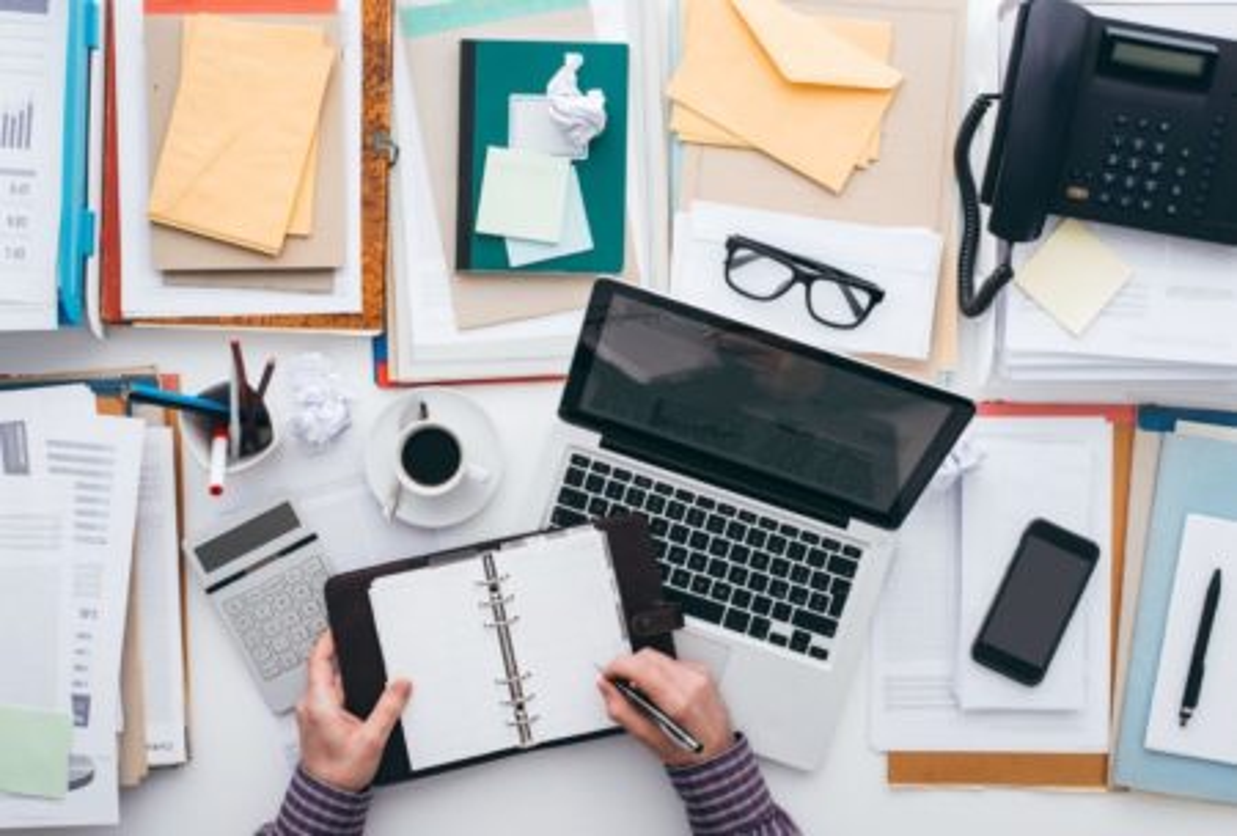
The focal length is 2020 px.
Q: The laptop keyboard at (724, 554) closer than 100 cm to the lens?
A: no
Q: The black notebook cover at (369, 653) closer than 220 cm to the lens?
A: yes
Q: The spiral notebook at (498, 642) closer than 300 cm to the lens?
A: yes
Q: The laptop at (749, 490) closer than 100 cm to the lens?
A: no
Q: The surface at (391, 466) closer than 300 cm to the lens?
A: yes
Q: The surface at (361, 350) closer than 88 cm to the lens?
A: no
